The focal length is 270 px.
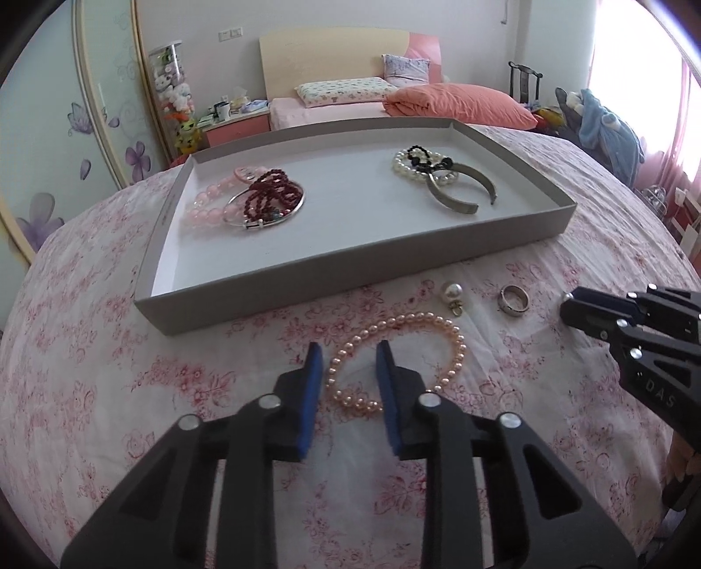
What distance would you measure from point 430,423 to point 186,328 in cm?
13.4

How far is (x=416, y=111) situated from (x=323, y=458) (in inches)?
53.77

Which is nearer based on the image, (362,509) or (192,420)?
(192,420)

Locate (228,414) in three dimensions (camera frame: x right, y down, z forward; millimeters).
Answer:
(-57, 61, 109)

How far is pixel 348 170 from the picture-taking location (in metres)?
0.24

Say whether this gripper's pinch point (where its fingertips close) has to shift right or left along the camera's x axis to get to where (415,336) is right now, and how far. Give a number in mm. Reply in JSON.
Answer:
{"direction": "right", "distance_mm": 35}

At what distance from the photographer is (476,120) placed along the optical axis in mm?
951

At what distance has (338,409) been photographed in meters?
0.11

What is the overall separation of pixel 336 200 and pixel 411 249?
0.319 feet

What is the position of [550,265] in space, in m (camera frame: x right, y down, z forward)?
(0.156, -0.016, 0.165)

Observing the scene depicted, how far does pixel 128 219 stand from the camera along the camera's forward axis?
0.22 m

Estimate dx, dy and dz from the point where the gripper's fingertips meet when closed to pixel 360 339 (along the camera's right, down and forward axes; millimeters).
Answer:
(6, -8, 2)

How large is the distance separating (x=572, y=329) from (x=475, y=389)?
89 millimetres

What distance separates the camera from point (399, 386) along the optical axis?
8.6cm

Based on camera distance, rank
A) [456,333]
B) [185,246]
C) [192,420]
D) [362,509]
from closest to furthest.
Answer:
[192,420]
[362,509]
[456,333]
[185,246]

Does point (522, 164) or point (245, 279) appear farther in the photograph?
point (522, 164)

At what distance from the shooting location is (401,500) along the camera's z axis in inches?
3.33

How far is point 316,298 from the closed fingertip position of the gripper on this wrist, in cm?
3.9

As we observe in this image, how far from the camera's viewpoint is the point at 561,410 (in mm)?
99

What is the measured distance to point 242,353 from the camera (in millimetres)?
130

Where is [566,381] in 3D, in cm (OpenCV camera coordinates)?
(12.5, 5.5, 10.9)

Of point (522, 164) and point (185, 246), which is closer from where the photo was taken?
point (185, 246)

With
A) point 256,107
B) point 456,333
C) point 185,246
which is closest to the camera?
point 456,333

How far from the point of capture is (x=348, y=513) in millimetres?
82

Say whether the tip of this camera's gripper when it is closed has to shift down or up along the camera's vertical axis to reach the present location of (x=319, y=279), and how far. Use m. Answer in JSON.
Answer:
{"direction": "up", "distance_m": 0.038}

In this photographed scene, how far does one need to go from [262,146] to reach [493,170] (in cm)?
25.5

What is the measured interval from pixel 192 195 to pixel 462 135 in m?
0.32
